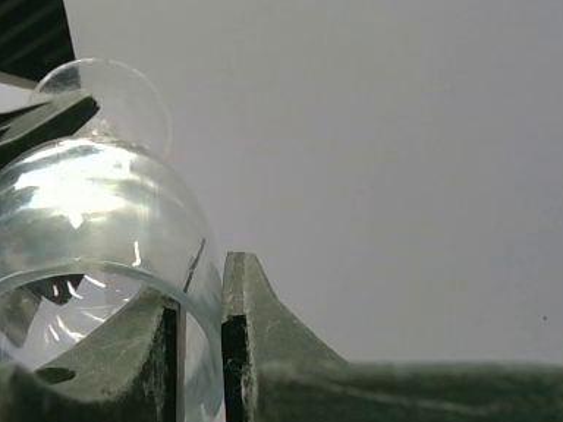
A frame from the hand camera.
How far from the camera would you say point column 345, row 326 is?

0.645 meters

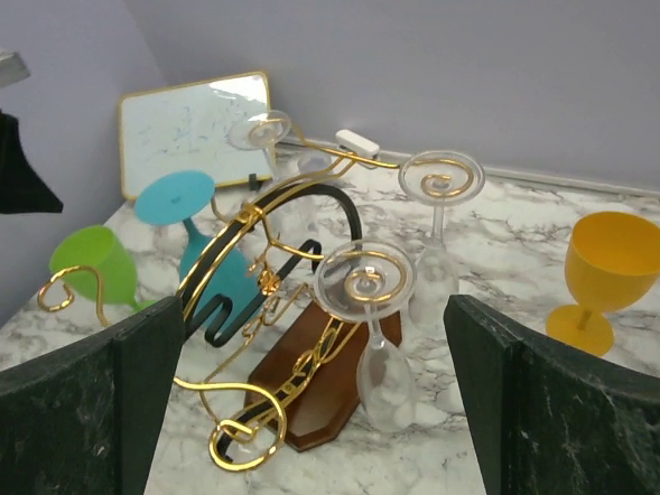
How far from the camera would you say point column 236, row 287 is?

0.470 meters

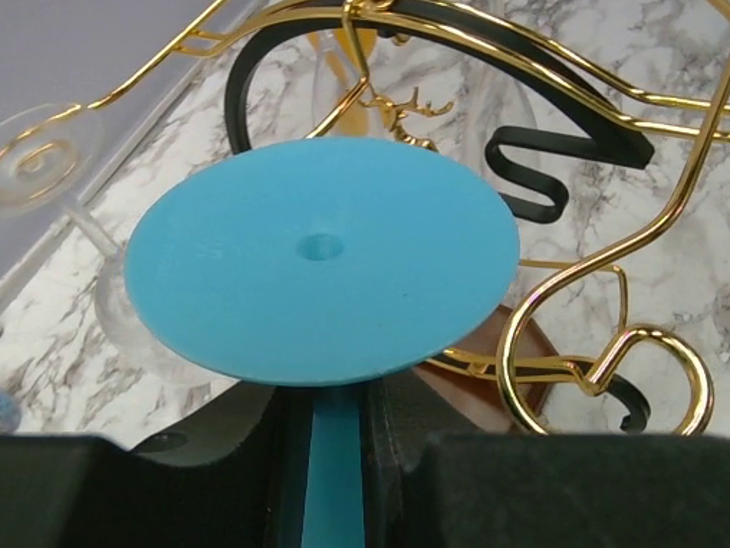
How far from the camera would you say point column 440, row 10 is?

0.202 meters

